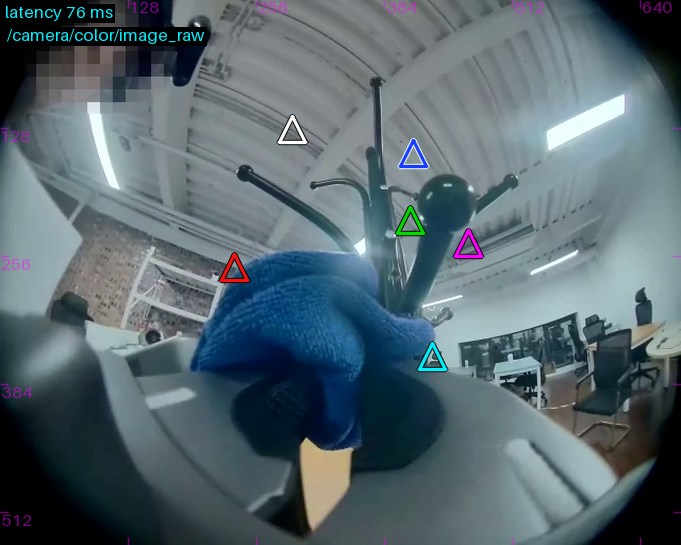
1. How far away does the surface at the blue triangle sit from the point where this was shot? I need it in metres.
1.3 m
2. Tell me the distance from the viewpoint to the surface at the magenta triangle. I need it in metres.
2.4 m
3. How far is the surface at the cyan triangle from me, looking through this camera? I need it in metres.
2.8 m
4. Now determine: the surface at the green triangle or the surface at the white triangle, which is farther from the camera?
The surface at the green triangle
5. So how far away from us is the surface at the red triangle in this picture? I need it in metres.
2.3 m
